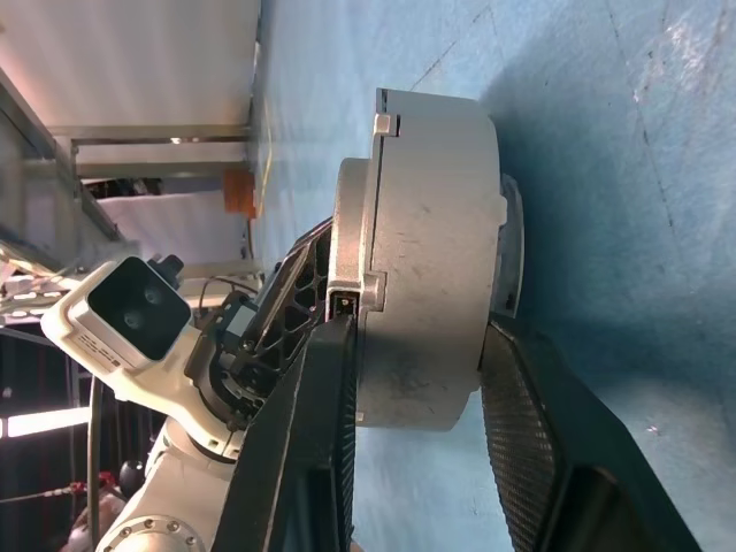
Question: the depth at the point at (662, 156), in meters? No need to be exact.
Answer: 0.09 meters

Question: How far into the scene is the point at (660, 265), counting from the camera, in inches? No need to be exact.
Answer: 3 inches

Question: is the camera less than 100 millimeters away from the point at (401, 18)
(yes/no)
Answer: No

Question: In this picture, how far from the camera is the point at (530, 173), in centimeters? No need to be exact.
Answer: 12 centimeters

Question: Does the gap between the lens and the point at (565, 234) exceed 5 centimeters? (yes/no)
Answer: Yes

